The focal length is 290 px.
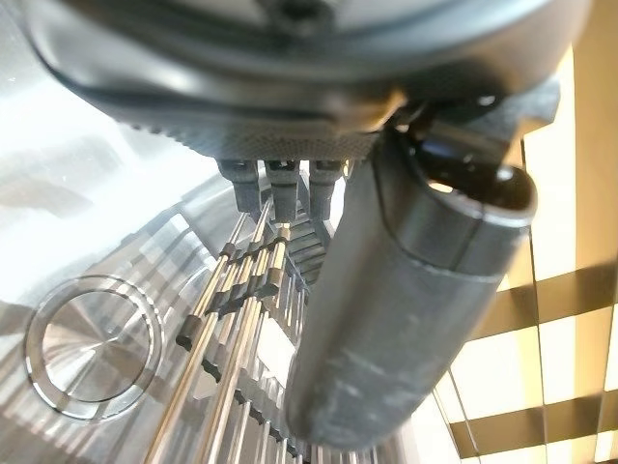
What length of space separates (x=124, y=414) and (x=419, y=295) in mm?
357

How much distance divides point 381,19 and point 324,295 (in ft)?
0.168

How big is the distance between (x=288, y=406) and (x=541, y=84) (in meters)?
0.095

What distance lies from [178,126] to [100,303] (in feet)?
1.073

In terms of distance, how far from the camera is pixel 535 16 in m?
0.042

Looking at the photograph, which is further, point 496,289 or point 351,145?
point 351,145

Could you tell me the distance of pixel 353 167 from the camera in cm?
7.8

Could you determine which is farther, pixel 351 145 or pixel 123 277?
pixel 123 277

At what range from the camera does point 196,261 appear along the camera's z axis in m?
0.427

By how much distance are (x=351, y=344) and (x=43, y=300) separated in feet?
1.087

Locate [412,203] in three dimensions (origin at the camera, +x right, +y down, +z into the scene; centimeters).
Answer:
(1.4, -0.6, 4.6)

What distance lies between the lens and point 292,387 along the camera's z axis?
0.271 feet

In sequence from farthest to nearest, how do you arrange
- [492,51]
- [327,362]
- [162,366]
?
[162,366]
[327,362]
[492,51]

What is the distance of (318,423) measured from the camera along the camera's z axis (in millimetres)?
74

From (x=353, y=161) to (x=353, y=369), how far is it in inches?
2.09

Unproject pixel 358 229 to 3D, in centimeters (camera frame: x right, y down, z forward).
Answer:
(0.7, -0.3, 5.6)

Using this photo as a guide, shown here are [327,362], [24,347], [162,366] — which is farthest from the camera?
[162,366]

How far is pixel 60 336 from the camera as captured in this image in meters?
0.270

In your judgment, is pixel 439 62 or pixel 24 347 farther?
pixel 24 347

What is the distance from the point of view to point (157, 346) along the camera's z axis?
1.120 ft

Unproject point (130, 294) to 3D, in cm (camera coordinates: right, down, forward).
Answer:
(-21.5, 5.6, 33.5)

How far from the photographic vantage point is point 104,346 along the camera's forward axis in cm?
29.8

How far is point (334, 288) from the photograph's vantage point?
63 millimetres
